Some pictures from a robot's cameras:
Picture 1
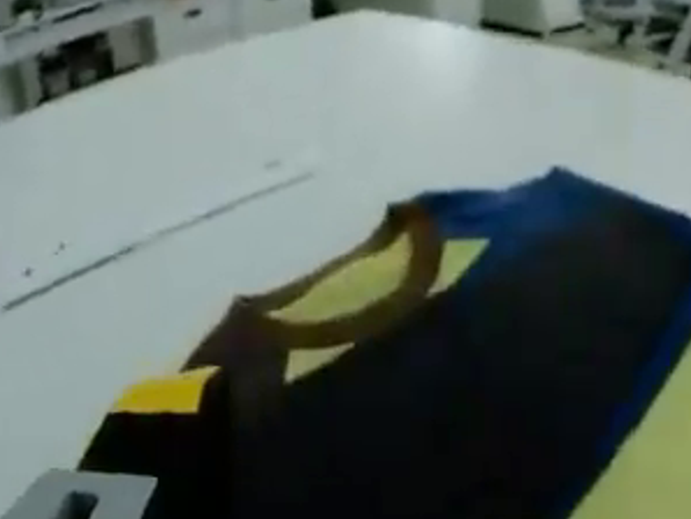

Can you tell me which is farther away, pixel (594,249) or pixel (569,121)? pixel (569,121)
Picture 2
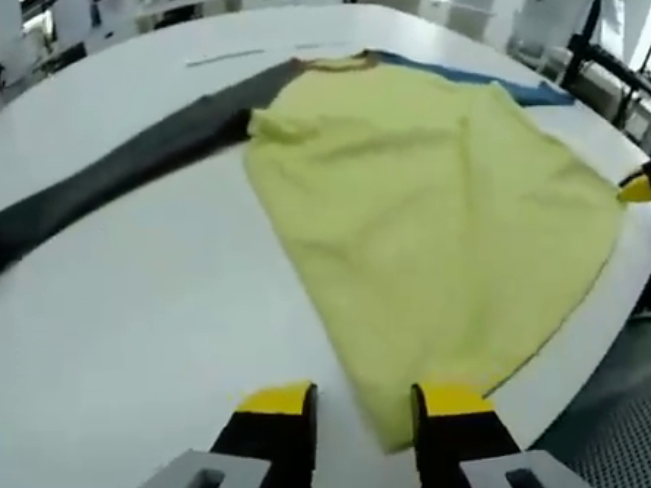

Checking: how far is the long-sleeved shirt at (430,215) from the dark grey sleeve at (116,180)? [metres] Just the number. 0.244
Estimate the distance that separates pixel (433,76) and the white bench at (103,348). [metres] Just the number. 0.455
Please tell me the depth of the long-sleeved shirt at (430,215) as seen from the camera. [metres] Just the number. 0.194
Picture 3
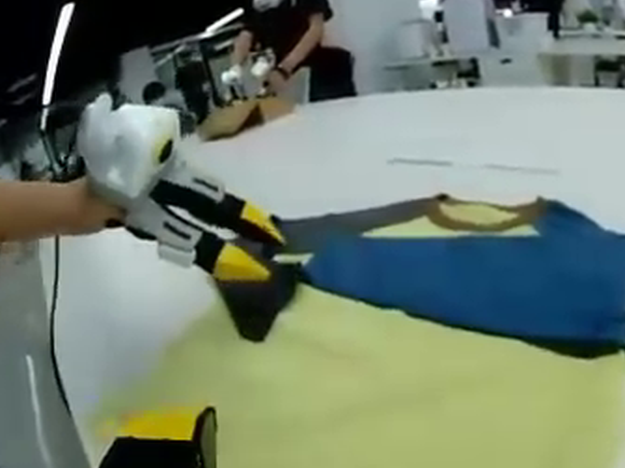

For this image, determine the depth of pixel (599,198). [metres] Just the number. 0.343
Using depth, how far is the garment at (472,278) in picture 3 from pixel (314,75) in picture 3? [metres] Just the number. 1.574
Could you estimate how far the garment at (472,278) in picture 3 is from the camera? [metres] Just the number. 0.289
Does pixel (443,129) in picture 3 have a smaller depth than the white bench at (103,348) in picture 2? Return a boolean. false
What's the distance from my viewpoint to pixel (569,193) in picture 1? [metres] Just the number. 0.297
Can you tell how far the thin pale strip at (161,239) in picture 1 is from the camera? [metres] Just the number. 0.345
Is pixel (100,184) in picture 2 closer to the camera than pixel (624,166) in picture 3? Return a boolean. true
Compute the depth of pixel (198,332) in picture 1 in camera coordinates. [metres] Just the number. 0.265
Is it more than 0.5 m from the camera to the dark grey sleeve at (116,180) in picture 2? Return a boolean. false
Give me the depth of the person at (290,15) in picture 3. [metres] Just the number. 1.514
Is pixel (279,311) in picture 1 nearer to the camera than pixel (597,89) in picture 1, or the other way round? pixel (279,311) in picture 1
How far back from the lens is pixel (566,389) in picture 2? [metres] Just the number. 0.116
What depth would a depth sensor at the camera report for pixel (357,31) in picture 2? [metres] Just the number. 0.558
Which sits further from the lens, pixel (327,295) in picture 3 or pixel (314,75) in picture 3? pixel (314,75) in picture 3
